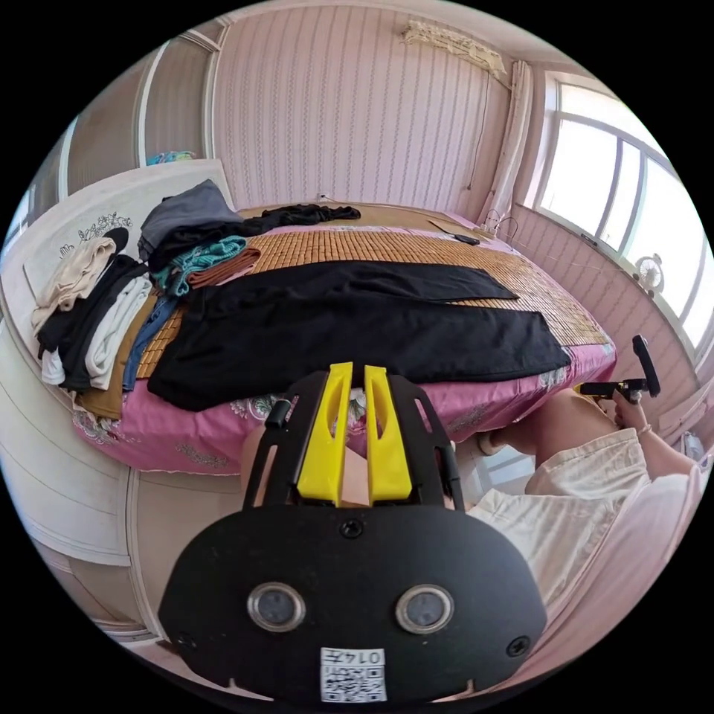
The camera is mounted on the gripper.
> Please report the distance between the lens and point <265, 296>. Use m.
It's 0.497 m away.
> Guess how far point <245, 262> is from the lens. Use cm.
Its depth is about 61.0 cm.
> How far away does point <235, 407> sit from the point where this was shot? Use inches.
Estimated at 13.4 in.
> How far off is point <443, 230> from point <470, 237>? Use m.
Close to 0.199 m.
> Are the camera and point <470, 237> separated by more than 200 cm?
No.
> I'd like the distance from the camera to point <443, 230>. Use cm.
I'd say 125.2 cm.
